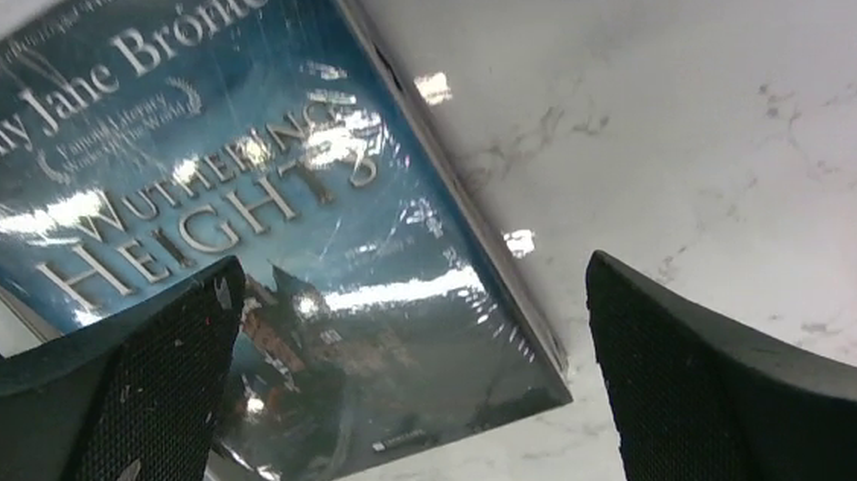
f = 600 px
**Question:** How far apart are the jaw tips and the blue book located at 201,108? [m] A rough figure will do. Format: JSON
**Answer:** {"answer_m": 0.07}

